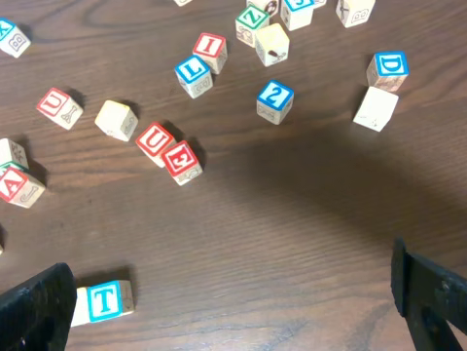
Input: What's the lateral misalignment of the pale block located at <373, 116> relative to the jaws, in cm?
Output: 14.6 cm to the right
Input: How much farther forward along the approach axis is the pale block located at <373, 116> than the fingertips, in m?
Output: ~0.246 m
